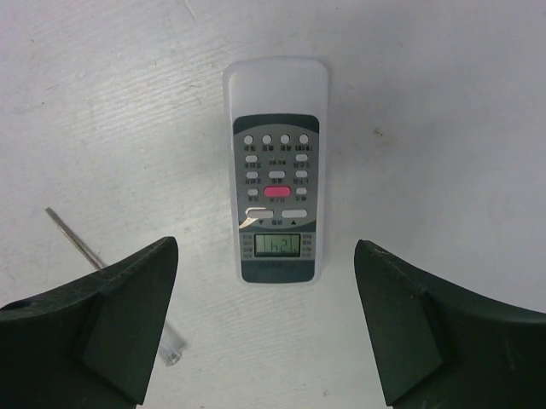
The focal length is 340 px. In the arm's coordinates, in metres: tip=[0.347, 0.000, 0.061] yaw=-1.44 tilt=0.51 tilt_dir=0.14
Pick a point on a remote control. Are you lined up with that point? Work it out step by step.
Remote control: at (275, 97)
Spot straight below the gripper: (266, 209)
Error right in the picture: about 0.005 m
Error up in the picture: about 0.060 m
Picture right, in the arm's axes = (cos(yaw), sin(yaw)) = (cos(-1.44), sin(-1.44)) = (0.130, -0.991)
Picture up, in the arm's axes = (-sin(yaw), cos(yaw)) = (0.991, 0.130)
Move = error right * picture right + error up * picture up = 0.005 * (0.130, -0.991) + 0.060 * (0.991, 0.130) = (0.060, 0.003) m
Goal = tip + move = (0.347, 0.000) + (0.060, 0.003) = (0.407, 0.003) m
Distance to move = sqrt(0.060^2 + 0.003^2) = 0.060 m
Lined up (within 0.02 m)? 0.060 >= 0.02, so no
